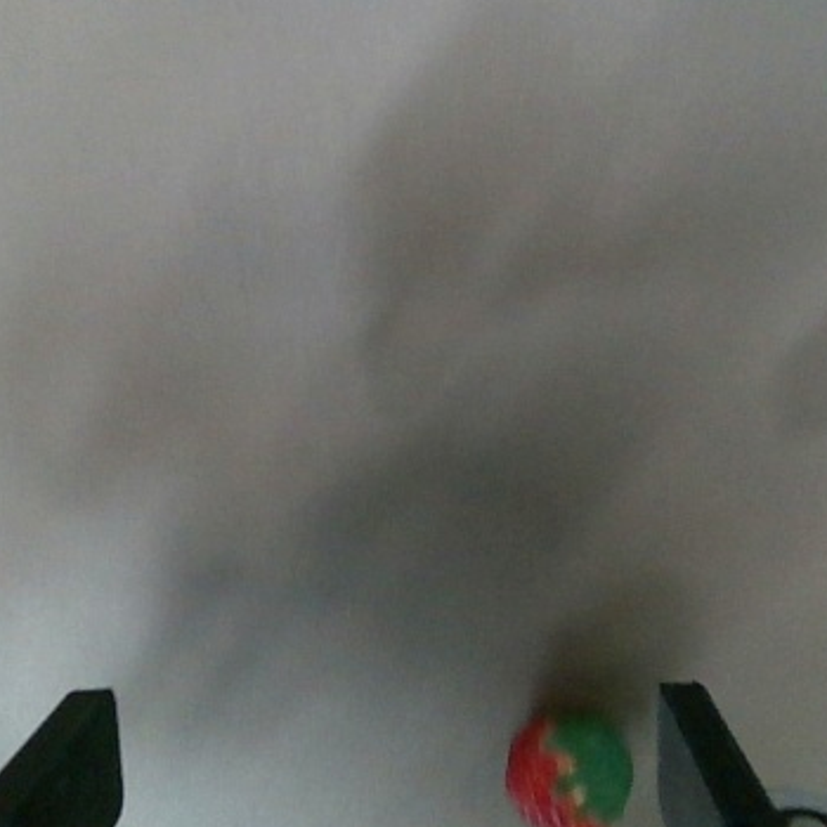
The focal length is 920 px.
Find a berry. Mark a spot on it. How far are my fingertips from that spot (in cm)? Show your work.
Where the fingertips would meet: at (390, 698), depth: about 16.4 cm
Berry: at (568, 778), depth: about 21.2 cm
Forward = object depth - fingertip depth = 21.2 - 16.4 = 4.8 cm
Right of the fingertips: about 3.8 cm
Down from the fingertips: about 3.6 cm
Straight-line distance = sqrt(forward^2 + right^2 + down^2) = sqrt(4.8^2 + 3.8^2 + 3.6^2) = 7.1 cm
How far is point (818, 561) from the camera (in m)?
0.204
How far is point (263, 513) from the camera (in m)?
0.224
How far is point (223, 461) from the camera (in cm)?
22.0
